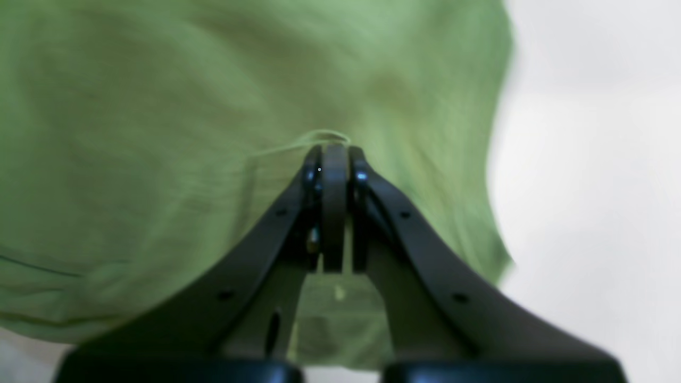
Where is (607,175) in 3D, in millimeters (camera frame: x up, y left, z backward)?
(10, -165, -179)

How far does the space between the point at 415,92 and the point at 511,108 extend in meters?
0.061

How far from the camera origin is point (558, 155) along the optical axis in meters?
0.177

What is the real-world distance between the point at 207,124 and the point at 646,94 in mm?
260

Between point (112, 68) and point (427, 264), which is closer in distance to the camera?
point (427, 264)

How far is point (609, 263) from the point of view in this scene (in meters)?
0.187

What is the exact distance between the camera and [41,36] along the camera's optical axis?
0.161 metres

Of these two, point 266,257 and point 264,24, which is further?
point 264,24

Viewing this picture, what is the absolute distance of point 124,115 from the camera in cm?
16.4

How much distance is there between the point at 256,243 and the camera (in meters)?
0.071

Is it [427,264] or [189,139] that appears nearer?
[427,264]

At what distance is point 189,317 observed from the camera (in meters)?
0.050

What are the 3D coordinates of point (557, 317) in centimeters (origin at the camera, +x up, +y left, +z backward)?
(-8.3, -14.3, -19.2)

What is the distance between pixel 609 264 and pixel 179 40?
295 millimetres

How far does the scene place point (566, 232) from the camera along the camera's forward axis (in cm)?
18.4

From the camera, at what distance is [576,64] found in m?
0.170

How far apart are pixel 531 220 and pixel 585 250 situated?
42 mm

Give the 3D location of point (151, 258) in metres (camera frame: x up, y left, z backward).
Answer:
(-0.038, 0.110, -0.168)

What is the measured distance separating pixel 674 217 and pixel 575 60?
0.121 meters

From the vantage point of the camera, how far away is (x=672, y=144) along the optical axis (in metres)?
0.176

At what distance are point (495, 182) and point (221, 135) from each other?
165mm
